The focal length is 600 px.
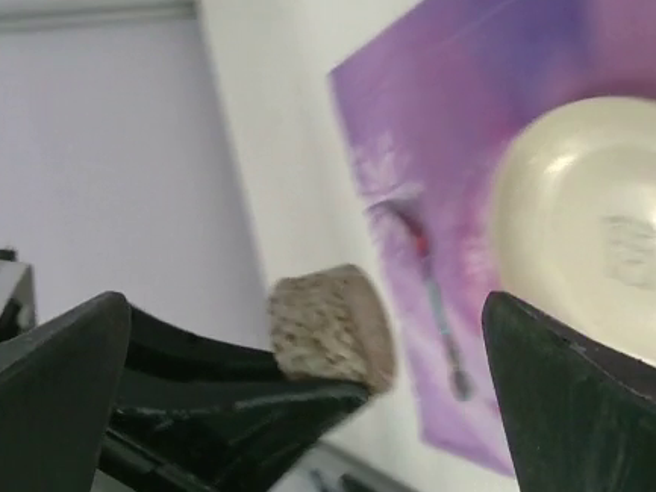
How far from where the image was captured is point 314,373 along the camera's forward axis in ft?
0.854

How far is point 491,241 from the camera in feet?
1.526

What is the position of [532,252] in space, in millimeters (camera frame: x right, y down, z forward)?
(147, 4, 430)

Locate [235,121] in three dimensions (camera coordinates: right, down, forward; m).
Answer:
(-0.145, -0.195, 0.923)

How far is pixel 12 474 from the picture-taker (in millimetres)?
92

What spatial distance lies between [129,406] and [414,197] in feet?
1.268

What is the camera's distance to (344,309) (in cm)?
26.3

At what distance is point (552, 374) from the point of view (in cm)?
10.9

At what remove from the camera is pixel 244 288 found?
98.8cm

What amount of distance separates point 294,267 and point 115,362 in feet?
2.409

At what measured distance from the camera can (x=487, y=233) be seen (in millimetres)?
491

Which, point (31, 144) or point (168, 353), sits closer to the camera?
point (168, 353)

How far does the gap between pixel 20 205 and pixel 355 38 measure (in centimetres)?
53.7

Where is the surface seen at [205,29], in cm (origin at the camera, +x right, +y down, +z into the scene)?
(-19.7, -34.7, 93.3)

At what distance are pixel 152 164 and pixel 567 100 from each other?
678mm

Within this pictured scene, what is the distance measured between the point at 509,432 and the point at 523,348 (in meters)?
0.021

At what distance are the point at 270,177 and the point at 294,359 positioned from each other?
0.628 m

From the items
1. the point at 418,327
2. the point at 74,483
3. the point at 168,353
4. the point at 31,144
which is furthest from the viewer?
the point at 31,144

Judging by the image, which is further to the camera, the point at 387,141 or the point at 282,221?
the point at 282,221

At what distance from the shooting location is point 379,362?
260mm

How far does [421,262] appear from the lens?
0.585 metres

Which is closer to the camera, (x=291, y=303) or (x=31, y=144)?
(x=291, y=303)

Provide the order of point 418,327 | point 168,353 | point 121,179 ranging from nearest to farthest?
1. point 168,353
2. point 418,327
3. point 121,179
